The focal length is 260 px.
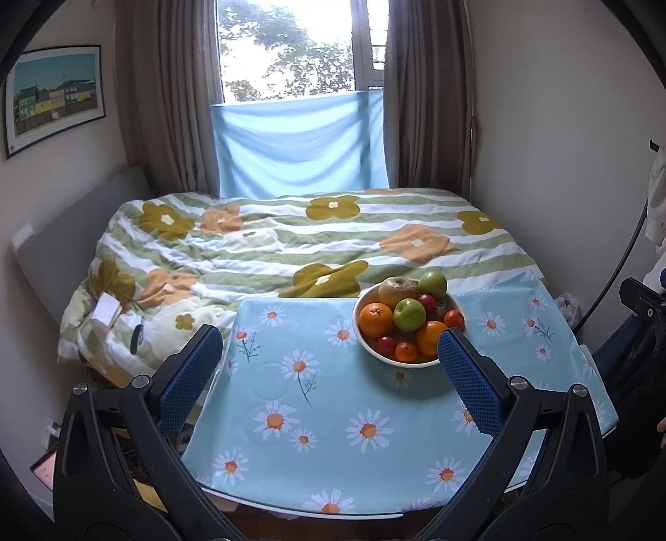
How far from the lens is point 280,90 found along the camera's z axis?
1357 mm

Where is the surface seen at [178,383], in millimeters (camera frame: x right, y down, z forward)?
(-52, 44, 68)

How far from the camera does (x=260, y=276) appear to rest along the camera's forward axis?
0.885m

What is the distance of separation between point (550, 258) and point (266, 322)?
3.740ft

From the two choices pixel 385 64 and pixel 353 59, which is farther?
pixel 353 59

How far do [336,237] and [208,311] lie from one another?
57.5 centimetres

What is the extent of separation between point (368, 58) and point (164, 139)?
4.452ft

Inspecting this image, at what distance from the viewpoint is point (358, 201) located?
1264 mm

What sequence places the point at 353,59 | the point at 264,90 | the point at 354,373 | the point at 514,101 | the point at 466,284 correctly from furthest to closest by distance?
the point at 264,90, the point at 353,59, the point at 514,101, the point at 466,284, the point at 354,373

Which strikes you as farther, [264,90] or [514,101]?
[264,90]

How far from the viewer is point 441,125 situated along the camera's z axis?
52.06 inches

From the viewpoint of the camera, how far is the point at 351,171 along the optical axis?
163.5 cm

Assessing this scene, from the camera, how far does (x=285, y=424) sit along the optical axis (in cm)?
30.2

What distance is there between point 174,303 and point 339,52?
5.337 ft

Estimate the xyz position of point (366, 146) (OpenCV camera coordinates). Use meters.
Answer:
(0.225, -0.702, 1.559)

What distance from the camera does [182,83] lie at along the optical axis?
105.4 cm

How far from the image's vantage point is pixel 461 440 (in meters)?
0.251
